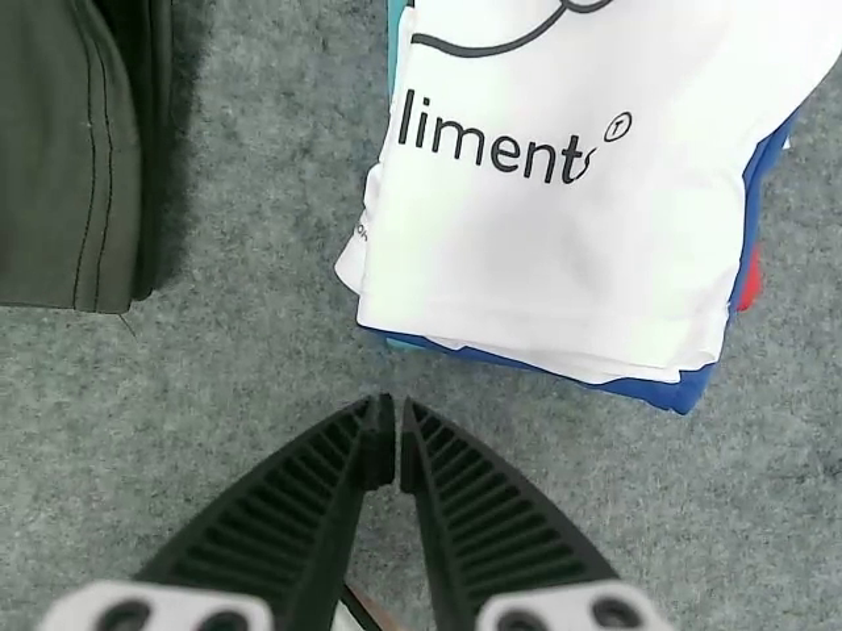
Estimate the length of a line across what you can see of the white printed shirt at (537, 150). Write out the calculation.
Real size ≈ 13.5 cm
Opposite edges: (389, 113), (759, 206)
Apparent size = sqrt((759 - 389)^2 + (206 - 113)^2) = 382 px
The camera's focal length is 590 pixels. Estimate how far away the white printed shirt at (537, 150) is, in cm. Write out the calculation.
Depth = focal length * real size / apparent size = 590 * 13.5 / 382 = 20.9 cm
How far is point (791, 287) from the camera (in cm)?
29.1
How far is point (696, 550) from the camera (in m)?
0.286
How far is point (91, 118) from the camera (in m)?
0.240
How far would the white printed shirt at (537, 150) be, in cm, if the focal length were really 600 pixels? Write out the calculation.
Depth = focal length * real size / apparent size = 600 * 13.5 / 382 = 21.2 cm
